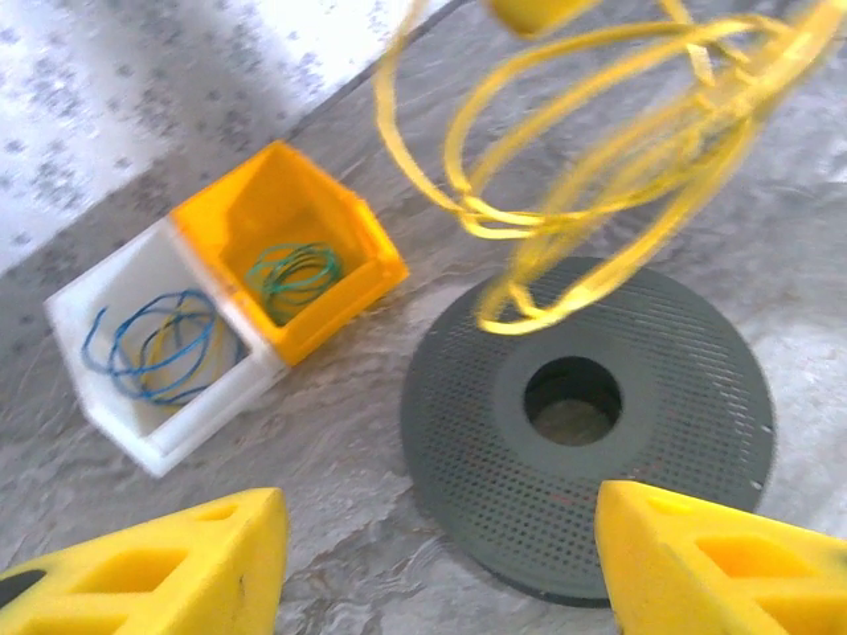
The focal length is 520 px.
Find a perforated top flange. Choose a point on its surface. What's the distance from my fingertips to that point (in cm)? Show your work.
Where the fingertips would meet: pixel (437, 513), depth ≈ 9.3 cm
Perforated top flange: pixel (512, 495), depth ≈ 26.8 cm
Ahead = object depth - fingertip depth = 26.8 - 9.3 = 17.5 cm
Right of the fingertips ≈ 4.2 cm
Down from the fingertips ≈ 5.7 cm
Distance = √(ahead² + right² + down²) = √(17.5² + 4.2² + 5.7²) = 18.9 cm
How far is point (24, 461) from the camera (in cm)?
44.1
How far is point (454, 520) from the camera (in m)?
0.268
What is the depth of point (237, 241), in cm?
49.7
